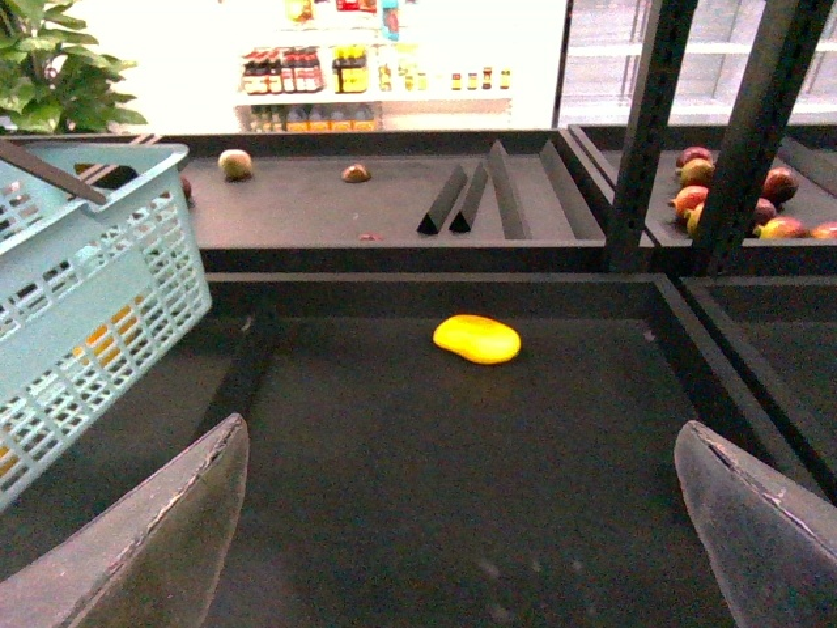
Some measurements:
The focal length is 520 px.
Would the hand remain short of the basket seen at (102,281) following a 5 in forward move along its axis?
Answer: yes
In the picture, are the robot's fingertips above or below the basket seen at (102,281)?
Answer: below
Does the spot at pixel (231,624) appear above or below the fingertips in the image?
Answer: below
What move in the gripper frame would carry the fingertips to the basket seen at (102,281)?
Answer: left by 11.1 in; down by 4.9 in; forward by 12.8 in
